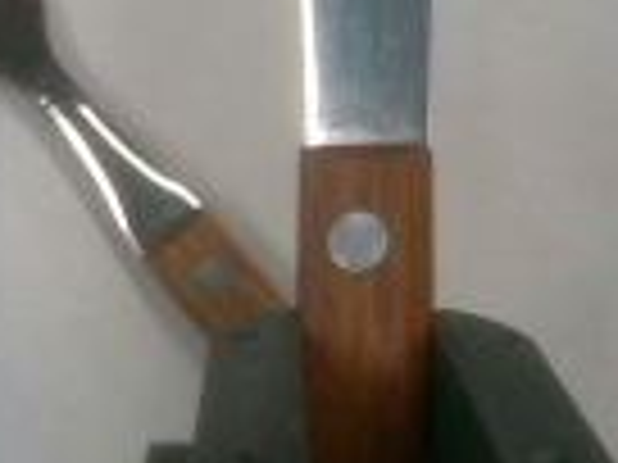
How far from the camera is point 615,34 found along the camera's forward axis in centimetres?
18.3

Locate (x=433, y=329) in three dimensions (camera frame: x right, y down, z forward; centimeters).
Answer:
(1.1, 0.9, 8.8)

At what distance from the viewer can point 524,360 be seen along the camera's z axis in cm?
8.6

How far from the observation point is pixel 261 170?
17.4cm

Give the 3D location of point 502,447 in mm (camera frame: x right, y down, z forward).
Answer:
(14, 16, 72)

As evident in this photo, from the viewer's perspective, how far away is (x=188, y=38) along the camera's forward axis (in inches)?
7.07

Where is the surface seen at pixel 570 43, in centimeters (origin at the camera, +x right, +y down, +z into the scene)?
(4.7, -3.3, 18.2)

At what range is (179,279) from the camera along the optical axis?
0.509 ft

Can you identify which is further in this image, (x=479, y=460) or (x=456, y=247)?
(x=456, y=247)

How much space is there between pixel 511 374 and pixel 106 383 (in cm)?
9.6

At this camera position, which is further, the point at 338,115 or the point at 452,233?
the point at 452,233

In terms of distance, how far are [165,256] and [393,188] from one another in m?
0.079

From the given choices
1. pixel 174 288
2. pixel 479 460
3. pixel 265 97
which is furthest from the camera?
pixel 265 97

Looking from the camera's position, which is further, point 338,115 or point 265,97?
point 265,97

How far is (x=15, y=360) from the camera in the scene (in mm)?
163

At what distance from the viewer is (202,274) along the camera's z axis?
0.155 metres

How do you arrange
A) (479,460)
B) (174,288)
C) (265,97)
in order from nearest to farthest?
(479,460)
(174,288)
(265,97)

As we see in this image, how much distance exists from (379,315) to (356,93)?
0.063ft

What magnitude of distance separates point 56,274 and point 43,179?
0.017 m

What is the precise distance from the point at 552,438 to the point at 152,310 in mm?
103

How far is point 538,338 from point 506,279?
11mm

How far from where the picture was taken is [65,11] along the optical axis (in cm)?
18.0

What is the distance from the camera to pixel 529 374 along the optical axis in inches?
3.29
